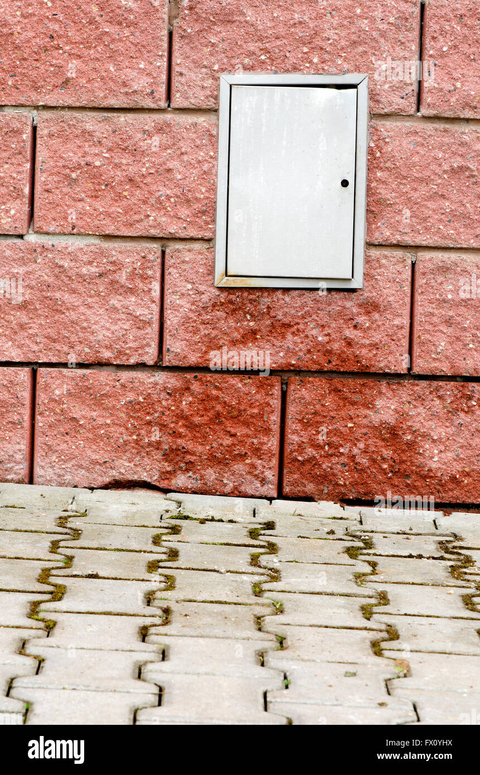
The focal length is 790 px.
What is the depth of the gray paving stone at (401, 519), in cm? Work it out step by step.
Edges: (360, 511), (442, 516)
Real span: about 36.3 cm
Apparent span = sqrt((442 - 360)^2 + (516 - 511)^2) = 82 px
Depth = focal length * real span / apparent span = 790 * 36.3 / 82 = 349.7 cm
